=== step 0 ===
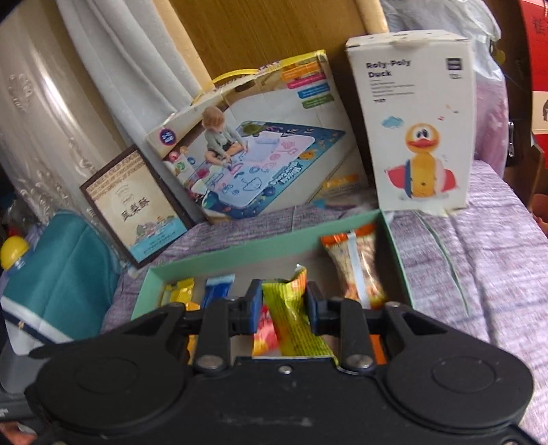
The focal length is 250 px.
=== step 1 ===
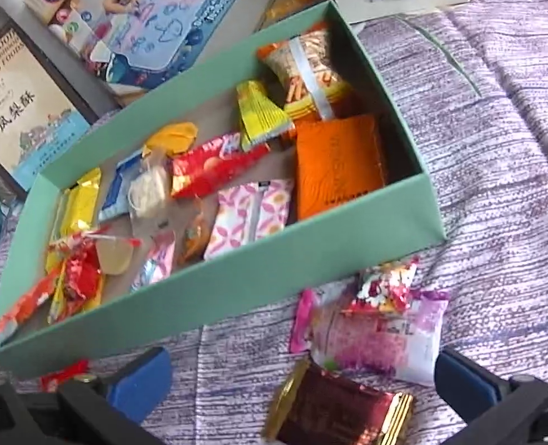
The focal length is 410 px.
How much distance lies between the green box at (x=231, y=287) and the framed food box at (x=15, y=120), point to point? 48.6 centimetres
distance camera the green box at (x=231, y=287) 23.1 centimetres
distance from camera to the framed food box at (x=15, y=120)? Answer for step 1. 50.3 centimetres
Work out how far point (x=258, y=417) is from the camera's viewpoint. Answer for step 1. 21.0 centimetres
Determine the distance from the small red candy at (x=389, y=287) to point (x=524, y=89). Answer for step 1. 18.4 centimetres
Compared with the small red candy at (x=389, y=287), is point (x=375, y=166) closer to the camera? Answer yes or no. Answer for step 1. No
